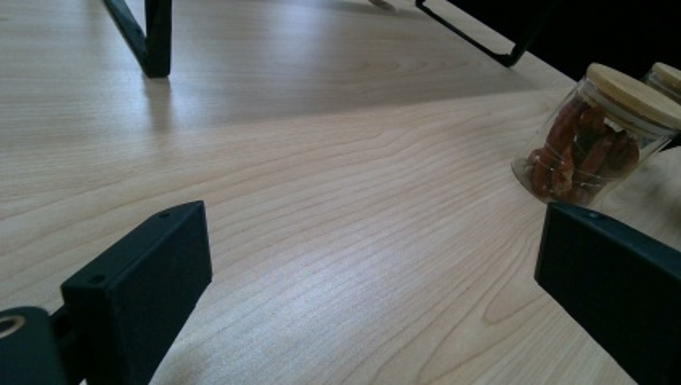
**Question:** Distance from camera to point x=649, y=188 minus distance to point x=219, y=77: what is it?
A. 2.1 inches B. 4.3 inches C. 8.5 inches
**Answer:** B

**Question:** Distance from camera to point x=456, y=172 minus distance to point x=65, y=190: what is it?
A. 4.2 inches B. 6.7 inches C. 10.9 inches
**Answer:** A

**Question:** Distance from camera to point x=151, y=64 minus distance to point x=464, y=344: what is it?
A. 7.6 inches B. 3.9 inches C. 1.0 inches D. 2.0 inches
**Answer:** D

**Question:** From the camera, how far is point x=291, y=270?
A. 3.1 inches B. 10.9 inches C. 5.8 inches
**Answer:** C

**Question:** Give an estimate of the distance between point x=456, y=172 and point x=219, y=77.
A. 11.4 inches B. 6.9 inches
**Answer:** B

